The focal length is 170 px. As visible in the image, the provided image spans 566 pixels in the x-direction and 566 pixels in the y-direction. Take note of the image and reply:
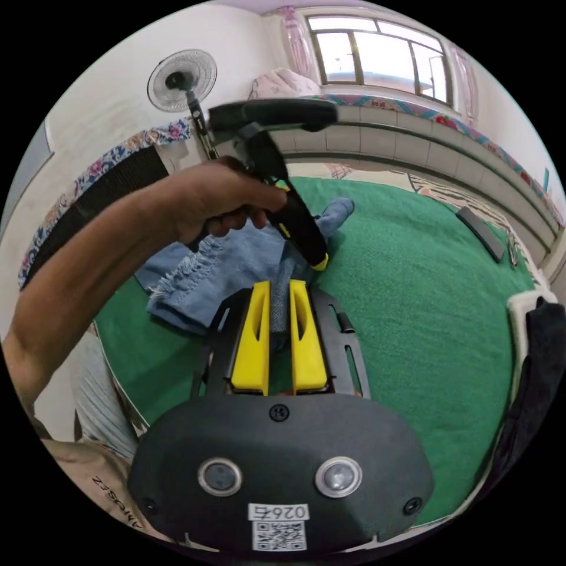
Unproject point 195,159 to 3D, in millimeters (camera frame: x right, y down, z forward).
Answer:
(-876, -1285, 1220)

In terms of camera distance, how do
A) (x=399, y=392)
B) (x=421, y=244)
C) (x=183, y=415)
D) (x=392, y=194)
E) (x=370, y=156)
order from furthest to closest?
(x=370, y=156), (x=392, y=194), (x=421, y=244), (x=399, y=392), (x=183, y=415)

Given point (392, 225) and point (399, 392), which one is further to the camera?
point (392, 225)

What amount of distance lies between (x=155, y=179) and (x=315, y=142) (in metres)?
1.248

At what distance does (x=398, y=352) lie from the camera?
0.577 feet

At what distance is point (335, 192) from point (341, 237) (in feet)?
0.614

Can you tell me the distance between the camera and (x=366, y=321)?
0.686 ft

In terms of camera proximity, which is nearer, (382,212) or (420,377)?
(420,377)

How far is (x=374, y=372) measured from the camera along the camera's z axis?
172 mm

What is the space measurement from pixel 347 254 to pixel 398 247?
0.104 meters

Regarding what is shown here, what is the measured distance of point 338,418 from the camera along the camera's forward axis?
1.69 inches

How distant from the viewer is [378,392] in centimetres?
15.8

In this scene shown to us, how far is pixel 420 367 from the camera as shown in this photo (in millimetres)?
158

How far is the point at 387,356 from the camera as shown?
177mm

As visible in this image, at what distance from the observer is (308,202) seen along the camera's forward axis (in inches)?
15.45

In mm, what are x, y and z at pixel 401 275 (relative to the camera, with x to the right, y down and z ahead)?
(192, -22, 231)

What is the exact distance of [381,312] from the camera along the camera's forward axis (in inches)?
8.25

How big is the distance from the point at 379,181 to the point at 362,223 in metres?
0.295

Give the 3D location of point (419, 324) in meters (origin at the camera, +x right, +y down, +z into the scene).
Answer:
(0.193, 0.050, 0.186)

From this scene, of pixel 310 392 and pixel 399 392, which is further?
pixel 399 392

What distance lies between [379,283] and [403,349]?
0.346 ft

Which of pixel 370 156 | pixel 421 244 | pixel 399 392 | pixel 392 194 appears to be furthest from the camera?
pixel 370 156

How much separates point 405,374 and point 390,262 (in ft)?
0.588
